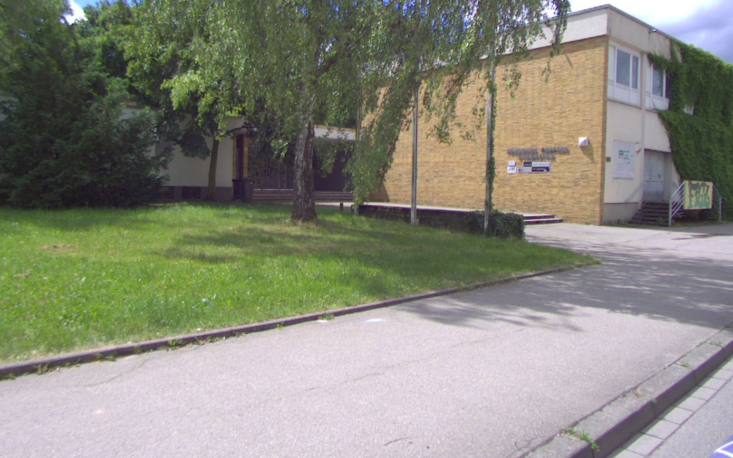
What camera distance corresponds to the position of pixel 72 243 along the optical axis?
8.59 m

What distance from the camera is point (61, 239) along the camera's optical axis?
8.93 metres

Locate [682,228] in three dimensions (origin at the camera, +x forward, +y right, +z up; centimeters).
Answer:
(2018, 1128, 6)

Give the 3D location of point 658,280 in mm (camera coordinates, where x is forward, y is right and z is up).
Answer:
(8512, 4385, -727)

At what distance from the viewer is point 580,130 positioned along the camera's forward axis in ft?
71.3

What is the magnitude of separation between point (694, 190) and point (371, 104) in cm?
1974

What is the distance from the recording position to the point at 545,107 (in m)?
22.7

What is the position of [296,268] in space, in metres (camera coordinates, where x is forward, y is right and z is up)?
(7.15, -0.97, -0.52)

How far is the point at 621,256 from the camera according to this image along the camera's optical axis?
11.6 meters

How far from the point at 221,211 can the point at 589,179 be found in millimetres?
14444

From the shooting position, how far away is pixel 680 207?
26.9m

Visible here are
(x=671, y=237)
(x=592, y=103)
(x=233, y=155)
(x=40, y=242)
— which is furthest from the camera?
(x=233, y=155)

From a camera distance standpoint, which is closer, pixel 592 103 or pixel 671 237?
pixel 671 237

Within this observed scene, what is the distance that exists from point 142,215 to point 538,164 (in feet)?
54.4

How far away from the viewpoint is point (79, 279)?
5.84 m

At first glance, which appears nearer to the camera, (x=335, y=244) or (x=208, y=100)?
(x=335, y=244)

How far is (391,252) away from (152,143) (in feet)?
44.6

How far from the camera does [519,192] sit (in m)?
23.8

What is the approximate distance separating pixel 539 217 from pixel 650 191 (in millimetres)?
7535

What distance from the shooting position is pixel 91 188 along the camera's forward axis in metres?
15.7

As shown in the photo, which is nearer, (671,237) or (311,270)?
(311,270)

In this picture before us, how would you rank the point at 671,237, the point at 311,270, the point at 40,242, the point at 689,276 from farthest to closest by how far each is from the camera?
the point at 671,237 → the point at 689,276 → the point at 40,242 → the point at 311,270

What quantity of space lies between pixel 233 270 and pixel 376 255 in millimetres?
2600
